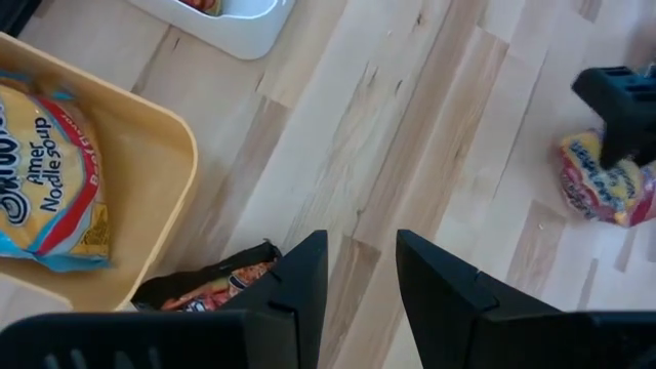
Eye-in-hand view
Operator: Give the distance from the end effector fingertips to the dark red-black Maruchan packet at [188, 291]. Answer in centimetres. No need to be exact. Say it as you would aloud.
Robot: eighteen centimetres
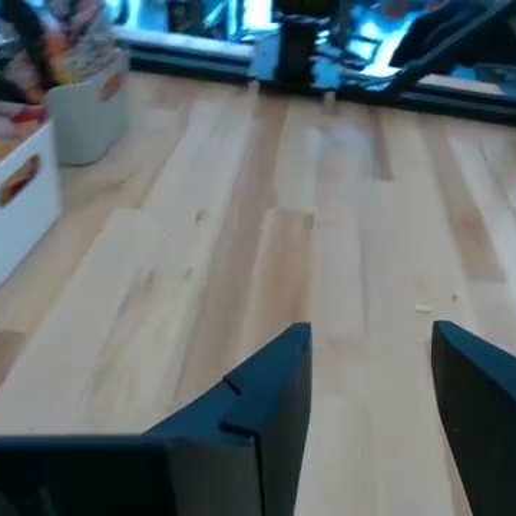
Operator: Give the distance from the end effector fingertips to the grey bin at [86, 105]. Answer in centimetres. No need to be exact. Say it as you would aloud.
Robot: forty-four centimetres
